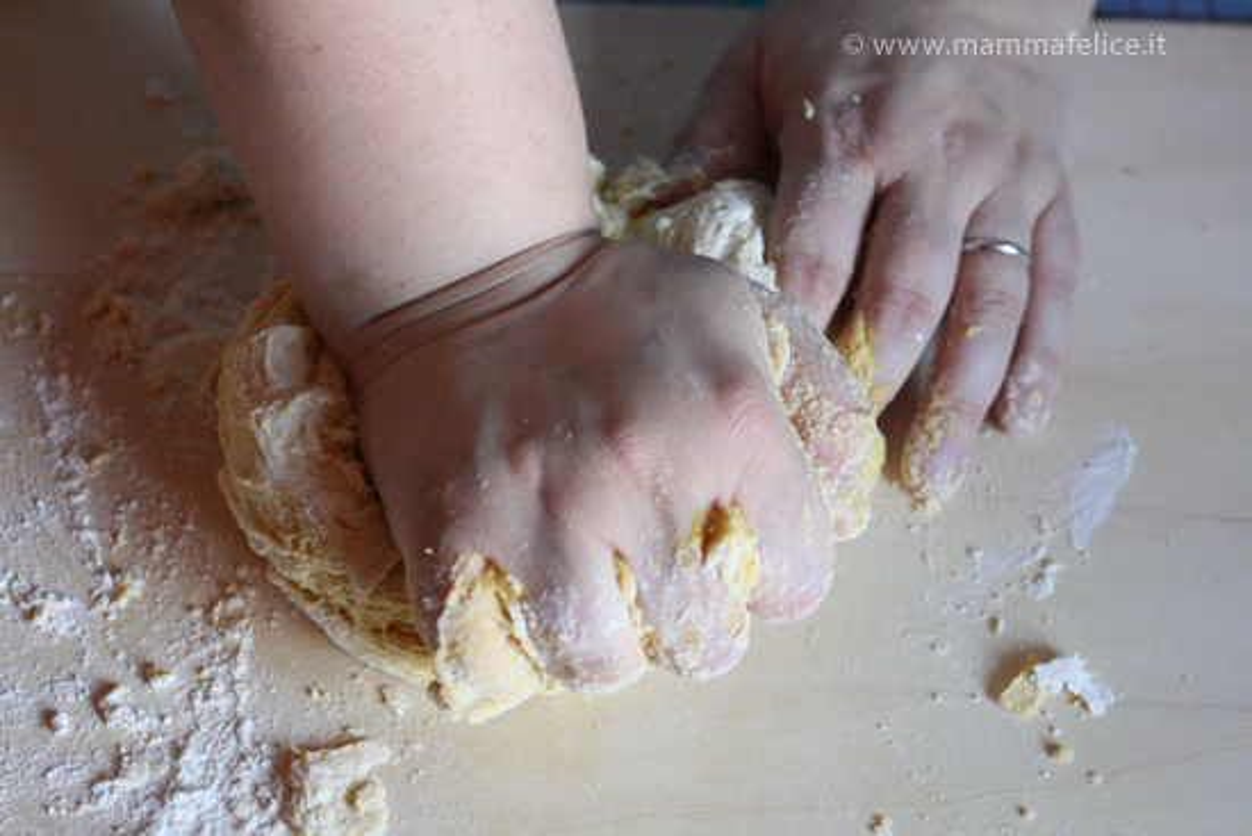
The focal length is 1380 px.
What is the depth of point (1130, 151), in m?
0.502
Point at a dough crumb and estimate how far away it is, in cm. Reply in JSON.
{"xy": [1055, 684], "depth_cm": 35.7}
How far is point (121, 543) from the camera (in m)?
0.362
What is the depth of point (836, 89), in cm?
42.9
